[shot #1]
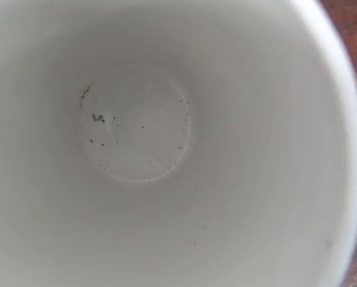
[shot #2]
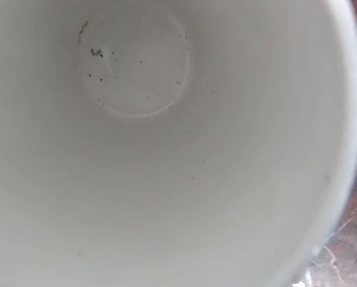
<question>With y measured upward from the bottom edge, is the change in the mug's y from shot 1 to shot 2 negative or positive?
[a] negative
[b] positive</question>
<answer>b</answer>
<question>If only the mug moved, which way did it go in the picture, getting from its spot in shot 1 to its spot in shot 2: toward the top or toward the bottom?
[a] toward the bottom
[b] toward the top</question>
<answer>b</answer>
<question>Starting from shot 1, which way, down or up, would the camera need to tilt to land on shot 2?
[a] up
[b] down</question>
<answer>b</answer>
